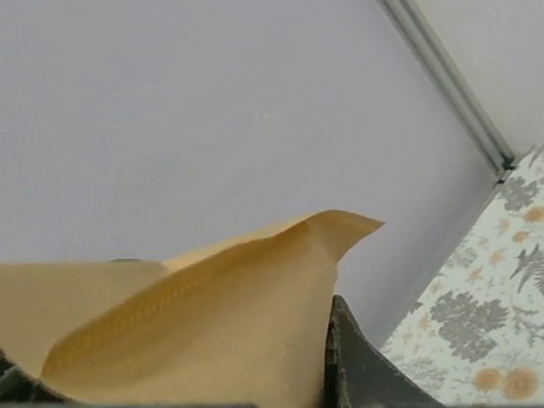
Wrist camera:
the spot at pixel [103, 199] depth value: 0.63 m
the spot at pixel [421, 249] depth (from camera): 0.83 m
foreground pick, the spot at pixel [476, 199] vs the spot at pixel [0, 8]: the spot at pixel [0, 8]
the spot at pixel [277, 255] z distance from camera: 0.14 m
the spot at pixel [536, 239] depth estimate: 0.67 m
